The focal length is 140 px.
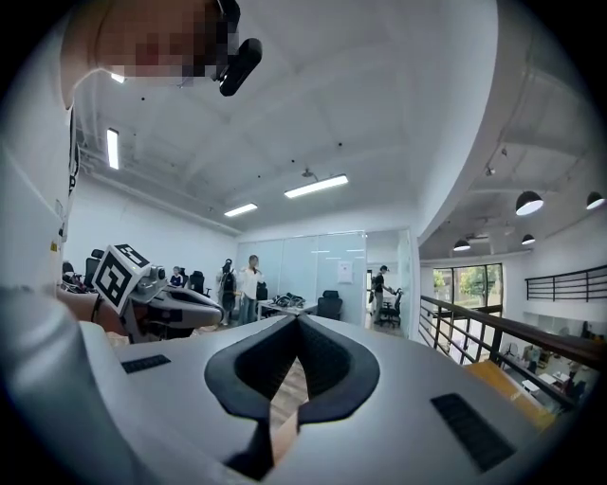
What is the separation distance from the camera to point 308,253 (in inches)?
135.47

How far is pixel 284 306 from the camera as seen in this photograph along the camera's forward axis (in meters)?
2.388

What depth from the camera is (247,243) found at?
15.123 feet

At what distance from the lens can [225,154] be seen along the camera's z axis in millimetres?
2556

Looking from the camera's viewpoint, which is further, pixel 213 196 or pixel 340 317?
pixel 213 196

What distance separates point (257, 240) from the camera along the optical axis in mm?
4404

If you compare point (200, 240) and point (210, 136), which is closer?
point (210, 136)

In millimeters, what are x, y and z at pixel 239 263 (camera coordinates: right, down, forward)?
(-2159, 702, 4562)

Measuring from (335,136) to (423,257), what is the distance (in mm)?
4831

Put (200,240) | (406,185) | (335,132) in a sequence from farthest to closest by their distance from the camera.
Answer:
1. (200,240)
2. (406,185)
3. (335,132)

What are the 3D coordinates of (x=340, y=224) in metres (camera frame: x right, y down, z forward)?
(0.855, -0.436, 3.217)

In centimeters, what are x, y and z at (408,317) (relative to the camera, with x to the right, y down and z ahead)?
(205.6, 147.5, 226.6)

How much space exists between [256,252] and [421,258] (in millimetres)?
5620

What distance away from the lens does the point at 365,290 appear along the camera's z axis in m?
2.664

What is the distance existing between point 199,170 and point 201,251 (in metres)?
2.355

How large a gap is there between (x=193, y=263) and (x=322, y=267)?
3741 mm

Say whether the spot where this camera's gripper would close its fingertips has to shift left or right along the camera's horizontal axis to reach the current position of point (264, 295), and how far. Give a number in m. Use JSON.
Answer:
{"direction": "left", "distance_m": 0.944}

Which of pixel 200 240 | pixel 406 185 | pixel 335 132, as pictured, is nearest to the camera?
pixel 335 132

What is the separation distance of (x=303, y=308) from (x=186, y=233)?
3.920m

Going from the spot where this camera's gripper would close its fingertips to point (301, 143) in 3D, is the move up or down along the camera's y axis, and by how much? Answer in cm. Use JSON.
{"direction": "up", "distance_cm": 187.0}

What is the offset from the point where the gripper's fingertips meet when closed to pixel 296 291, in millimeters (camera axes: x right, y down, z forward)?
(-170, 1115, 3249)

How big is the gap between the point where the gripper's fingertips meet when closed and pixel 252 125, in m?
2.888

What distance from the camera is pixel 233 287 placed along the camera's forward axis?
2761 mm

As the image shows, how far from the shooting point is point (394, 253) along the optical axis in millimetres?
3858

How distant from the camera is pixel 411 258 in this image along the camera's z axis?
237.8cm

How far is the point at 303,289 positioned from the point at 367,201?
2.527 metres
